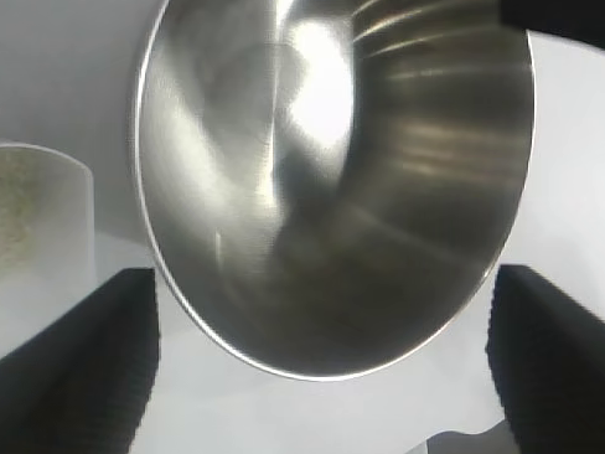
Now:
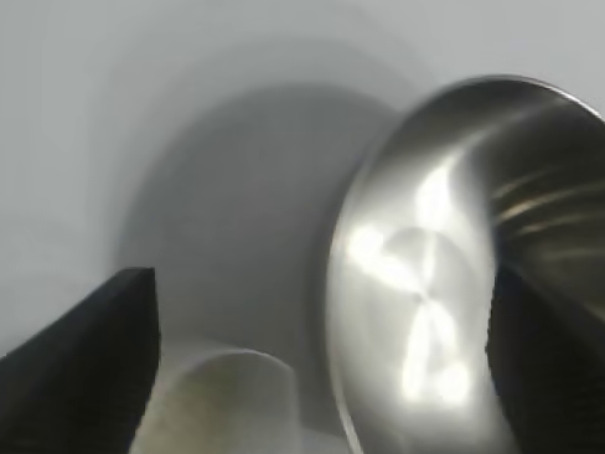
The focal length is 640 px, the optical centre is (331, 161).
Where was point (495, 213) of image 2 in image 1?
[356, 29]
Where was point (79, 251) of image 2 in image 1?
out of view
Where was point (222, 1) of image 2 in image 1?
out of view
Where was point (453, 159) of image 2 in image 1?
out of view
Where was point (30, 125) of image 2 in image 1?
out of view
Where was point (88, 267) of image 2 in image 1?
out of view
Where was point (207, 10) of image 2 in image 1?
out of view
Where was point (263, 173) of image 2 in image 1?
out of view
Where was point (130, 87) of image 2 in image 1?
out of view
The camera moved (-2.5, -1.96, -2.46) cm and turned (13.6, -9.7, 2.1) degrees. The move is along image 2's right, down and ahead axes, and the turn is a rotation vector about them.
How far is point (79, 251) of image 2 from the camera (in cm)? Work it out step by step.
Same point in image 1: out of view, so can't triangulate
Depth by eye ≈ 29.4 cm
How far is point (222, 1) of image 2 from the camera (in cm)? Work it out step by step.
Same point in image 1: out of view, so can't triangulate
Depth by eye ≈ 34.8 cm
